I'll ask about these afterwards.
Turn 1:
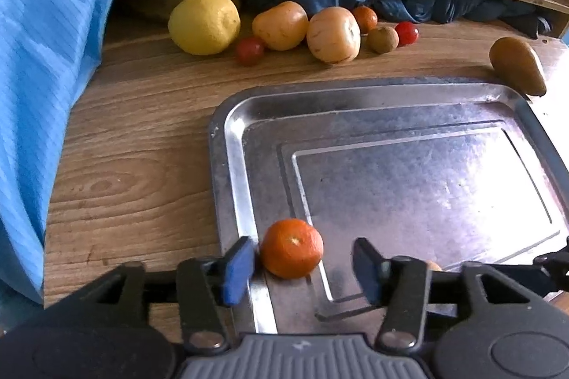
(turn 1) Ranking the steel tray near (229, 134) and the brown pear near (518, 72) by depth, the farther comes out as the brown pear.
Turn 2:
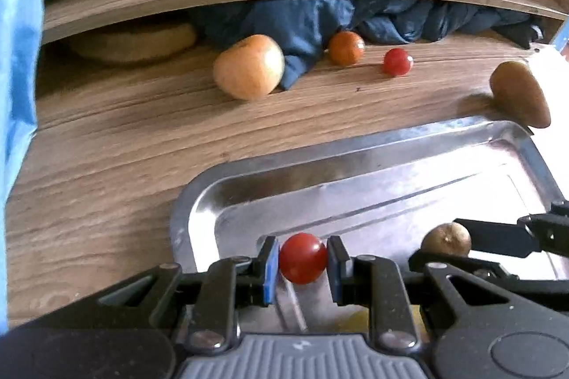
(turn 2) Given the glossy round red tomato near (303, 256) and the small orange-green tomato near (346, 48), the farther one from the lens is the small orange-green tomato.
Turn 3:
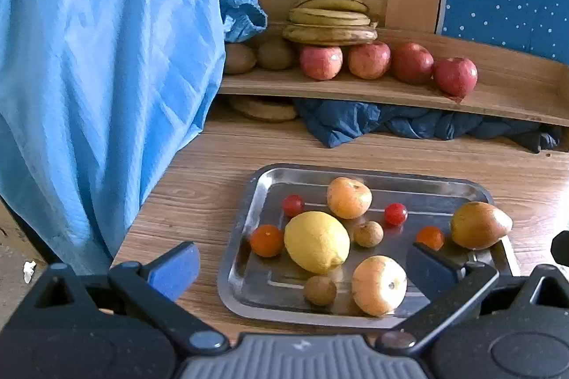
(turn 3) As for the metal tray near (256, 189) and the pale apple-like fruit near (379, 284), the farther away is the metal tray.
